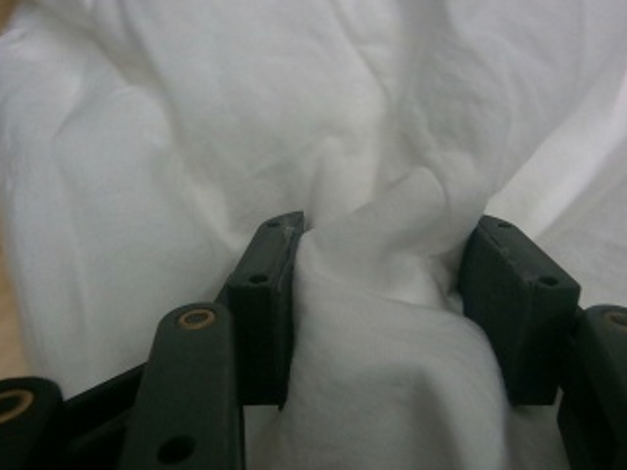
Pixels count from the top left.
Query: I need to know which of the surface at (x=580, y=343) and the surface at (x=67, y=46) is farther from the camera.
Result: the surface at (x=67, y=46)
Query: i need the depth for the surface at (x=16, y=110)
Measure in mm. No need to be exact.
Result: 129 mm
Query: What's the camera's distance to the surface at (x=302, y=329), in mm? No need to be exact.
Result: 82 mm
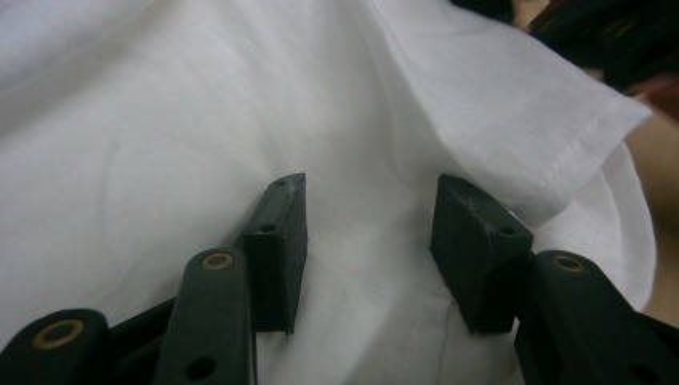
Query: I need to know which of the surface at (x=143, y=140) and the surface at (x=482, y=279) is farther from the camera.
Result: the surface at (x=143, y=140)
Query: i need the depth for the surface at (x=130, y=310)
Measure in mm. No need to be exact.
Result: 96 mm
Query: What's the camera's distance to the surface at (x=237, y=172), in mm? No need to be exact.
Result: 135 mm
